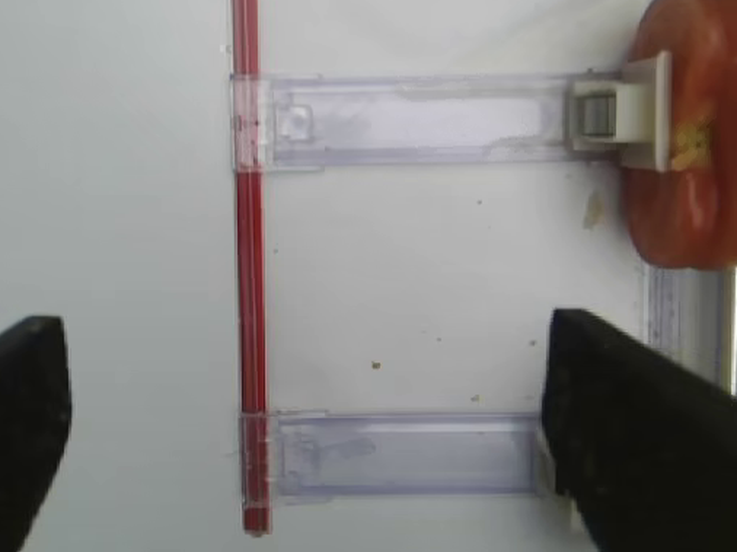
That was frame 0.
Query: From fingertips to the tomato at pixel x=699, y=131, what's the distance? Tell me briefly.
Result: Approximately 17.1cm.
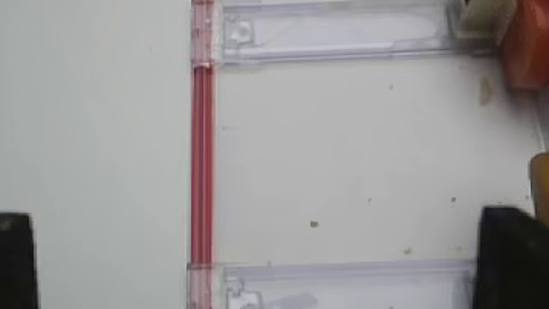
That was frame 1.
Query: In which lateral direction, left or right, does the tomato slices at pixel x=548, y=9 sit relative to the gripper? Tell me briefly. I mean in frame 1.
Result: Right, I think.
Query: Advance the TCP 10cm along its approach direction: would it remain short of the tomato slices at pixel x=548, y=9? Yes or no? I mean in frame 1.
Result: yes
